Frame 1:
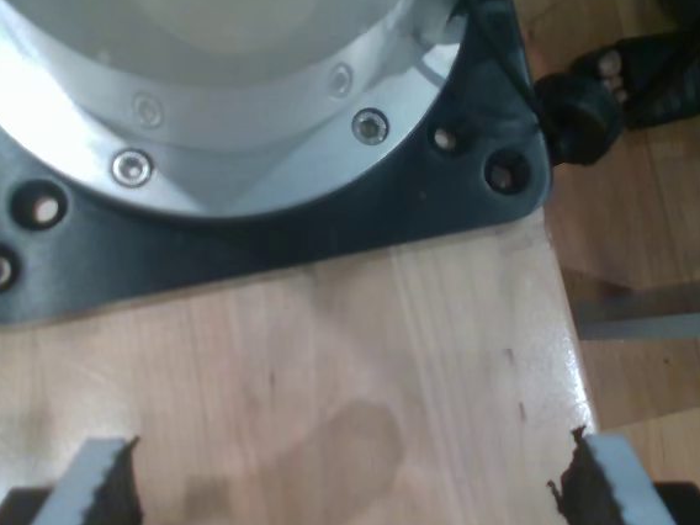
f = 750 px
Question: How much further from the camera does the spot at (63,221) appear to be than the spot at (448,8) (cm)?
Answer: My estimate is 6.2 cm.

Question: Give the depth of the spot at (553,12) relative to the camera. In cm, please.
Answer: I'd say 112.8 cm.

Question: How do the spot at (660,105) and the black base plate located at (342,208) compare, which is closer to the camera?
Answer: Going with the black base plate located at (342,208).

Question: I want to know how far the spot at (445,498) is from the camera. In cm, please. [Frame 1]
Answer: Looks like 18.4 cm.

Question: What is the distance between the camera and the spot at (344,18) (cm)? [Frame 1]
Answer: About 9.1 cm from the camera.

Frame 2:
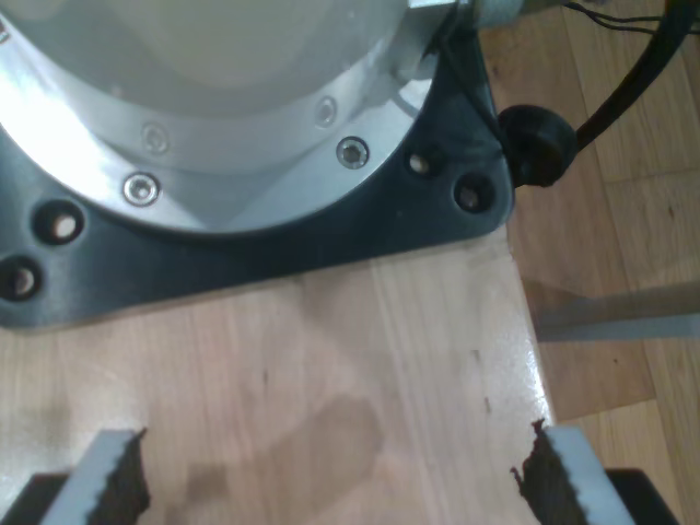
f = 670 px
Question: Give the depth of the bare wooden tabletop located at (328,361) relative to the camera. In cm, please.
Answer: The camera is 18.3 cm from the bare wooden tabletop located at (328,361).

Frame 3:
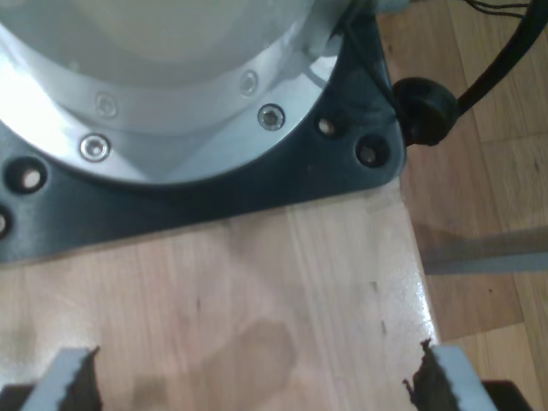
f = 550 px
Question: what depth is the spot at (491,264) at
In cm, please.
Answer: The depth is 40.9 cm.

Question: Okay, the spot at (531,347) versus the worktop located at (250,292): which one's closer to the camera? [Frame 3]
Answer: The worktop located at (250,292) is in front.

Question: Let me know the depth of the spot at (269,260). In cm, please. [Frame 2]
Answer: About 16.4 cm.

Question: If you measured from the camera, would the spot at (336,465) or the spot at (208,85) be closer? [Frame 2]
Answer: That's the spot at (208,85).

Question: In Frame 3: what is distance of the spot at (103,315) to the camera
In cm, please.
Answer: 17.4 cm, roughly.

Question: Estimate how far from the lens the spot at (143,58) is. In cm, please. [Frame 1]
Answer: Maybe 9.6 cm.

